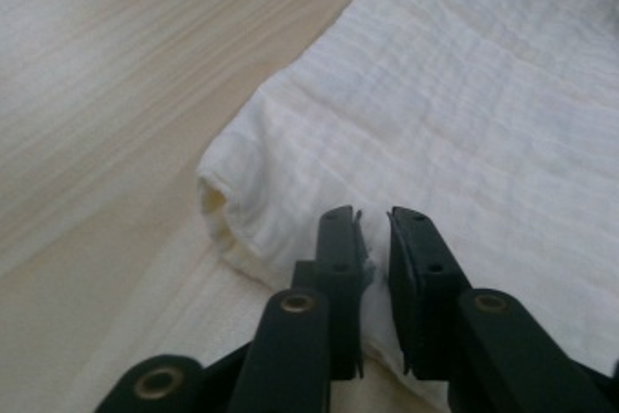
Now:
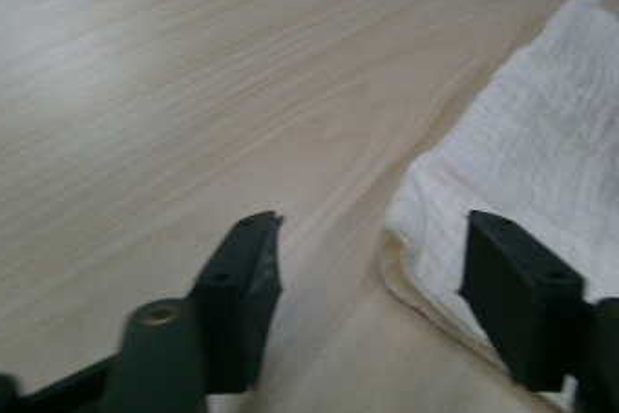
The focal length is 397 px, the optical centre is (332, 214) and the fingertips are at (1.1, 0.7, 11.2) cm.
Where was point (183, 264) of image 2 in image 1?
[101, 271]
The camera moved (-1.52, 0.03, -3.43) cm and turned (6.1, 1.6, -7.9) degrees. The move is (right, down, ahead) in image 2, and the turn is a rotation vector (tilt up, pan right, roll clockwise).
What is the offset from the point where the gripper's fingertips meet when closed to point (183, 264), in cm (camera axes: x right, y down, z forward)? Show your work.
Same point in image 1: (101, 271)
Lens distortion: small
Without the rotation = (101, 271) rotated by (-6.1, -1.6, 7.9) degrees = (73, 282)
Shift in x = 73 − 183 = -110 px
Pixels from centre = 73 − 332 = -259 px
Depth = (focal length × move right − pixels from centre × move ahead) ÷ shift = (397 × (-1.52) − (-259) × (-3.43)) ÷ (-110) = (-603.44 − 888.37) ÷ (-110) = -1491.81 ÷ (-110) = 13.6 cm
Right of the camera = (x − centre x) × depth ÷ focal length = (183 − 332) × 13.6 ÷ 397 = -5.1 cm
Down from the camera = (y − centre y) × depth ÷ focal length = (264 − 214) × 13.6 ÷ 397 = 1.7 cm
From the fingertips = (right, down, depth) − fingertips = (-5.1, 1.7, 13.6) − (1.1, 0.7, 11.2) = (-6.2, 1.0, 2.4) cm
Would the fingertips close on that exact spot? no
